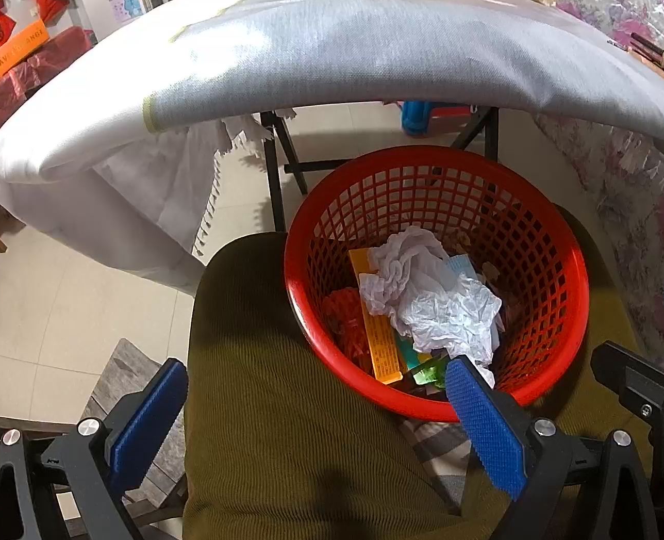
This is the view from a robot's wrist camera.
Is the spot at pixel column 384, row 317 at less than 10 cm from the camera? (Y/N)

N

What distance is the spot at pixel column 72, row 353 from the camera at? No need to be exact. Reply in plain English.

The camera is 74 cm from the spot at pixel column 72, row 353.

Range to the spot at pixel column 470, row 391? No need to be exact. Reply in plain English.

Approximately 9 cm.

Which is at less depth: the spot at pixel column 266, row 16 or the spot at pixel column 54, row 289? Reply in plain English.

The spot at pixel column 266, row 16 is closer.

